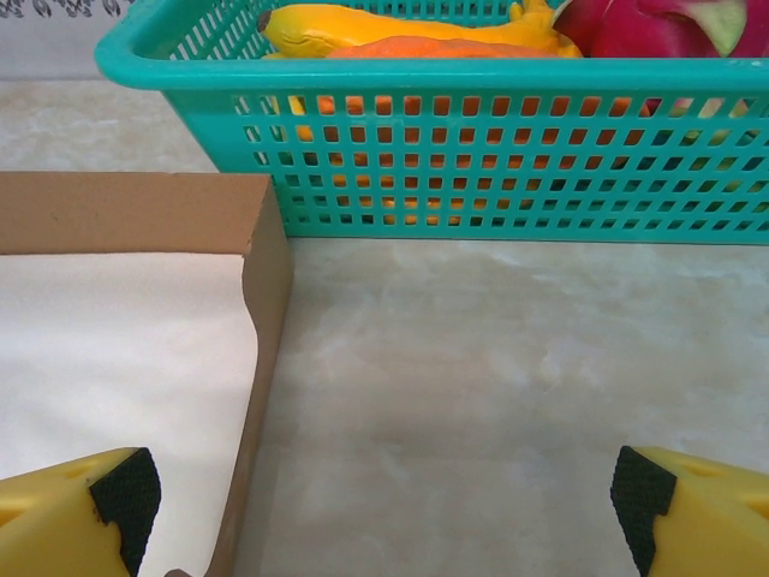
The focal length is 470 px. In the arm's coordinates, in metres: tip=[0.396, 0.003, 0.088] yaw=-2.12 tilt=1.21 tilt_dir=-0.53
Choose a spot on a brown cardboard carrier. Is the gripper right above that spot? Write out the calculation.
Brown cardboard carrier: at (54, 213)
Going straight down, the gripper lands at: (396, 572)
Gap right in the image ≈ -0.159 m
Gap up in the image ≈ 0.143 m
Image right, in the arm's axes = (cos(yaw), sin(yaw)) = (cos(-2.12), sin(-2.12)) = (-0.522, -0.853)
Image up, in the arm's axes = (-sin(yaw), cos(yaw)) = (0.853, -0.522)
Move = gap right × image right + gap up × image up = -0.159 × (-0.522, -0.853) + 0.143 × (0.853, -0.522) = (0.205, 0.061) m
Target = tip + move = (0.396, 0.003) + (0.205, 0.061) = (0.601, 0.064) m
Distance to move = √(0.205² + 0.061²) = 0.214 m
Lined up (within 0.02 m)? 0.214 ≥ 0.02, so no
